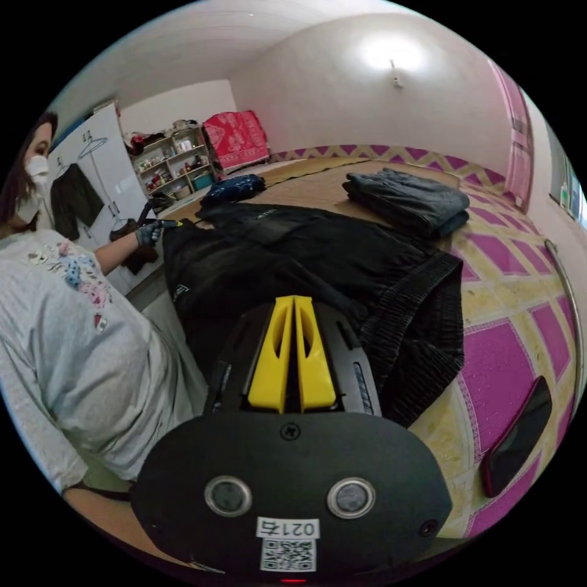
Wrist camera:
[request] how much further is pixel (195, 172) than pixel (324, 162) from the cam
[reply] 0.69 m
[request] How far away does pixel (180, 181) sit from the point where this was shot?
[reply] 1.97 m
[request] Where along the depth axis is pixel (370, 150), counting from the camera?
[reply] 1.32 m
